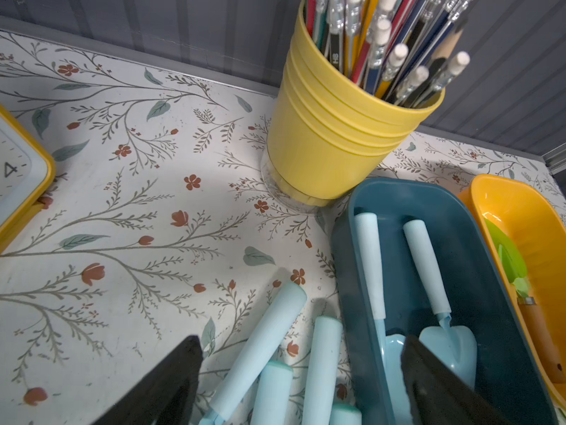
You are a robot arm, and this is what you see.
the dark teal plastic box at pixel column 510, row 385 lateral position vs fingertips - 18.9 cm to the right
the pencil cup at pixel column 336, row 130 depth estimate - 16.1 cm
the pencil cup at pixel column 336, row 130 lateral offset relative to the gripper - 2.5 cm to the right
Cam-frame fingertip up/down to face the pencil cup at pixel column 336, row 130 - up
the dark teal plastic box at pixel column 510, row 385 above/below tool axis (wrist cam) - 13.7 cm down
